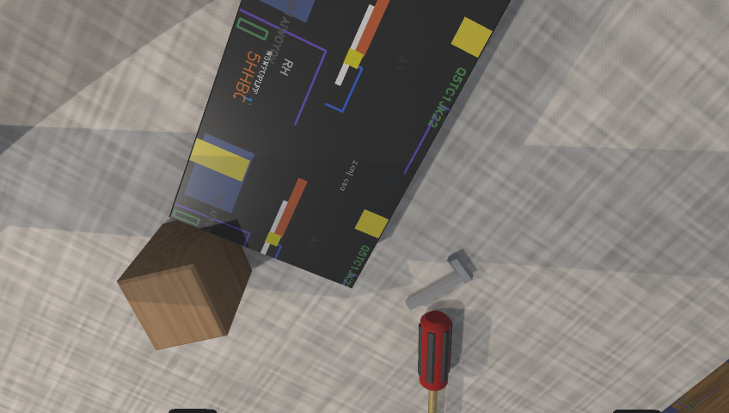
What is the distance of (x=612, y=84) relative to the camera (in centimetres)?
26.0

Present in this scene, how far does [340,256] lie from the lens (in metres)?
0.264

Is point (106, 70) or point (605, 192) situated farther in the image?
point (605, 192)

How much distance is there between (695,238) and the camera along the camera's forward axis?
0.299m

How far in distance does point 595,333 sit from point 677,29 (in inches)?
7.52

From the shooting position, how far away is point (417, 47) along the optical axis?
0.218 m

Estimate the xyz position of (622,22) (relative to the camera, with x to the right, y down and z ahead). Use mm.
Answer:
(128, -91, 247)

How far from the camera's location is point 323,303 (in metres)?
0.321

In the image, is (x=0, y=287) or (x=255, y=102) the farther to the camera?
(x=0, y=287)

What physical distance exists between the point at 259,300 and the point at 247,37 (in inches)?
6.72

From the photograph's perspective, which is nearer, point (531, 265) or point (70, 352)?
point (531, 265)

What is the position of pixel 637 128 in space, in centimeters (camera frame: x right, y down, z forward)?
(14.8, -4.2, 27.0)

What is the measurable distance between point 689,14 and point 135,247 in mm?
328

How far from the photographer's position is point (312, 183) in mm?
246

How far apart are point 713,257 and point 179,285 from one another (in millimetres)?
310

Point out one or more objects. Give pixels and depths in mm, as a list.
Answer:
- screwdriver (434,354): 313 mm
- block (186,285): 239 mm
- box (326,122): 232 mm
- hex key (443,284): 307 mm

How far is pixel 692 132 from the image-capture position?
27.1 cm

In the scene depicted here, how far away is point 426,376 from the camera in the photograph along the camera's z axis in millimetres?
323
